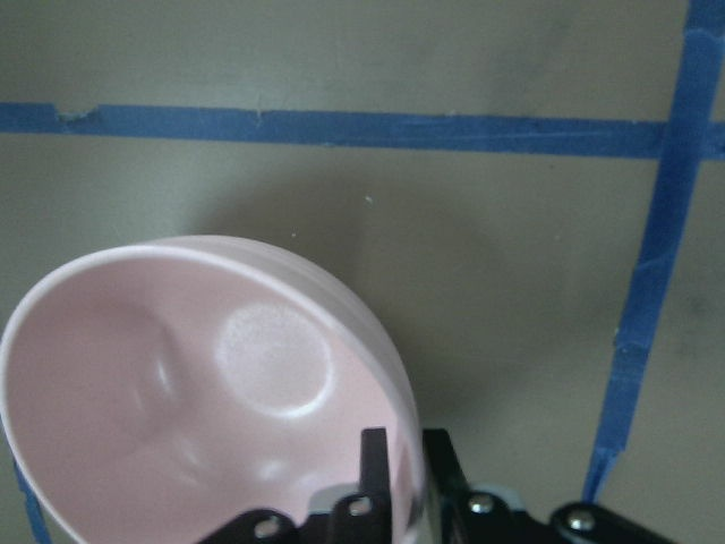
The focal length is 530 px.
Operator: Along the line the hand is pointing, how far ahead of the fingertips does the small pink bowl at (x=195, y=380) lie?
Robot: Approximately 3.0 centimeters
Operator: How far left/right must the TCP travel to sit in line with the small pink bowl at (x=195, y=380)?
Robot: Left 7.3 centimeters
